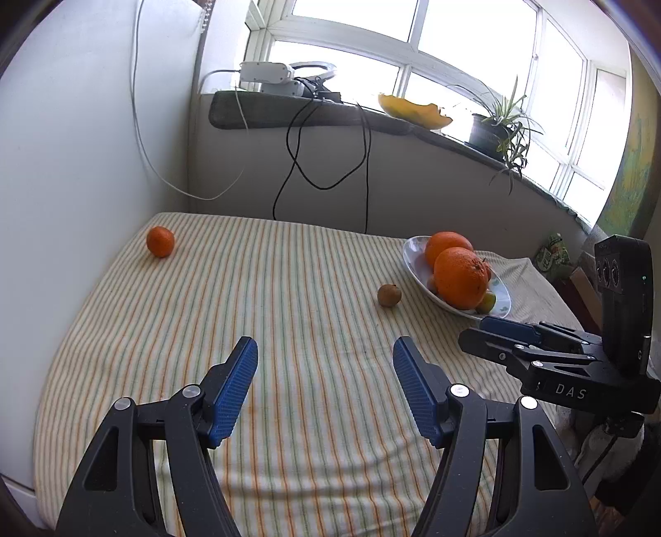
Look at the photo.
point column 444, row 386 depth estimate: 76 millimeters.
measured depth of point column 308, row 215: 571 millimeters.
point column 485, row 409 or point column 272, row 264 farther away: Point column 272, row 264.
point column 445, row 405 observed depth: 67 millimeters.
depth diff point column 173, row 264 - point column 419, row 417: 185 millimeters.
Euclidean point column 173, row 264–point column 308, row 215: 362 millimeters.
distance from point column 485, row 409 to point column 272, row 264: 269 millimeters.
